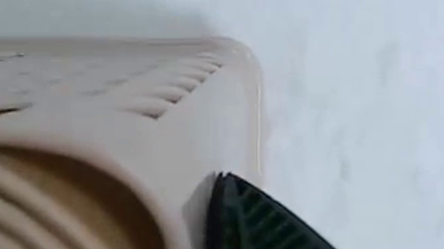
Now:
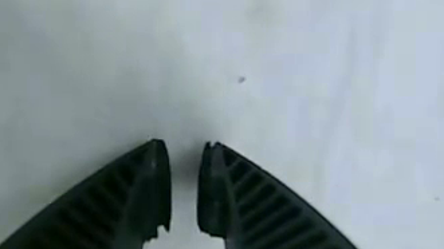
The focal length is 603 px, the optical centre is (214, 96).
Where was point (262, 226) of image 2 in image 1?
on the gripper
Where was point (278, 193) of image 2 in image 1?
on the gripper
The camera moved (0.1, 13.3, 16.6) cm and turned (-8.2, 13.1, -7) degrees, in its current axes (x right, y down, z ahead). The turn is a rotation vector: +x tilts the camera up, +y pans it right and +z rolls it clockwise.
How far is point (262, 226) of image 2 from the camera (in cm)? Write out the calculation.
Same point in image 1: it moves with the camera, so can't triangulate
Depth ~ 10.4 cm
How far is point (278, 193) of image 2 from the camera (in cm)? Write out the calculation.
Same point in image 1: it moves with the camera, so can't triangulate
Depth ~ 11.2 cm
